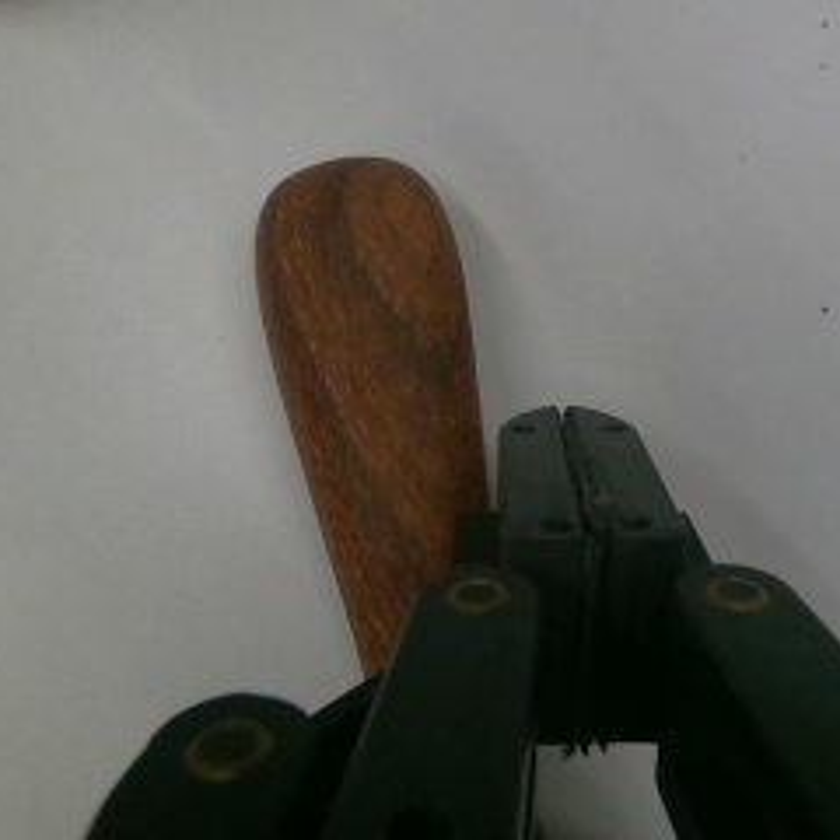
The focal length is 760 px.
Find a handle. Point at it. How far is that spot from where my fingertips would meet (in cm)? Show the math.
Where the fingertips would meet: at (556, 464), depth ≈ 11.2 cm
Handle: at (372, 383), depth ≈ 9.2 cm
Ahead = object depth - fingertip depth = 9.2 - 11.2 = -2.0 cm
Right of the fingertips ≈ -2.4 cm
Down from the fingertips ≈ -1.1 cm
Straight-line distance = √(ahead² + right² + down²) = √((-2.0)² + (-2.4)² + (-1.1)²) = 3.3 cm
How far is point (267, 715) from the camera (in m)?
0.06
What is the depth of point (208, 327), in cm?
12.7
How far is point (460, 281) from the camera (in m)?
0.10
